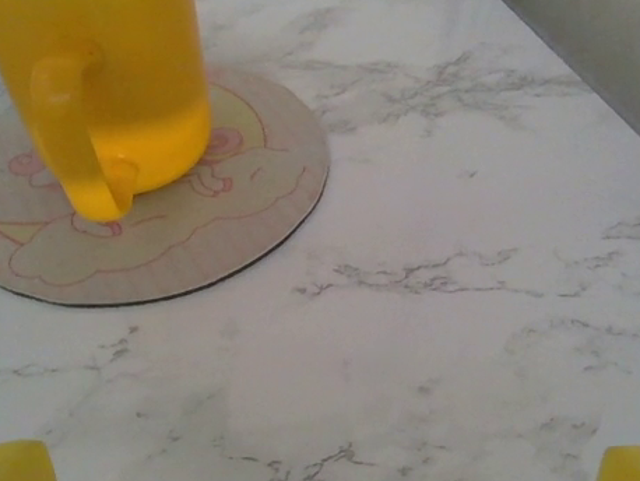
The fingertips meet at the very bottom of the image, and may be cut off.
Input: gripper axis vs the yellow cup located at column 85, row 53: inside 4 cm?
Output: Nope.
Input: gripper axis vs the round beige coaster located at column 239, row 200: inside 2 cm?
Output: Nope.
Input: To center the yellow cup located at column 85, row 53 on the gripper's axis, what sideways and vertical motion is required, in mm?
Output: Left by 79 mm / up by 59 mm.
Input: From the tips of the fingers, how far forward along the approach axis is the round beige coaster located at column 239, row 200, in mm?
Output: Roughly 171 mm.
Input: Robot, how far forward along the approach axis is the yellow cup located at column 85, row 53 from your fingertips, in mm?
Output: Roughly 119 mm.
